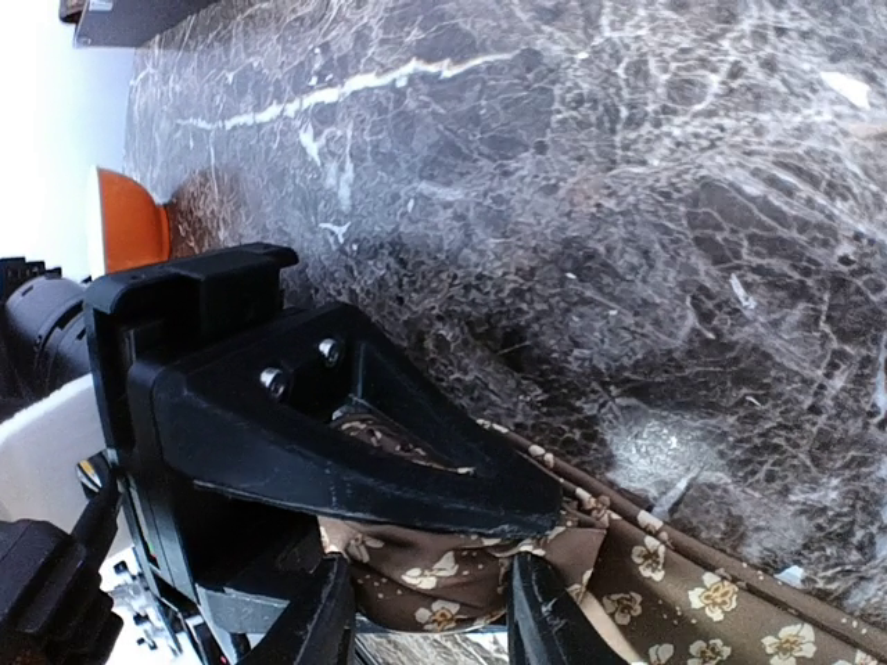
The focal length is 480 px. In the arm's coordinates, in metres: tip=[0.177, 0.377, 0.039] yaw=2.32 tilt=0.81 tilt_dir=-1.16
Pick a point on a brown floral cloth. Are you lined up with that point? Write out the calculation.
Brown floral cloth: at (663, 596)
Going straight down, the gripper lands at: (432, 574)
Offset right in the image ≈ 0.044 m
Offset up in the image ≈ -0.001 m
Image right, in the arm's axes = (cos(yaw), sin(yaw)) = (cos(2.32), sin(2.32)) = (-0.681, 0.732)
Image up, in the arm's axes = (-sin(yaw), cos(yaw)) = (-0.732, -0.681)
Move = offset right × image right + offset up × image up = 0.044 × (-0.681, 0.732) + (-0.001) × (-0.732, -0.681) = (-0.029, 0.033) m
New position = tip + move = (0.177, 0.377) + (-0.029, 0.033) = (0.148, 0.410) m
Length of the move = √((-0.029)² + 0.033²) = 0.044 m
Lined up (within 0.02 m)? 0.044 ≥ 0.02, so no
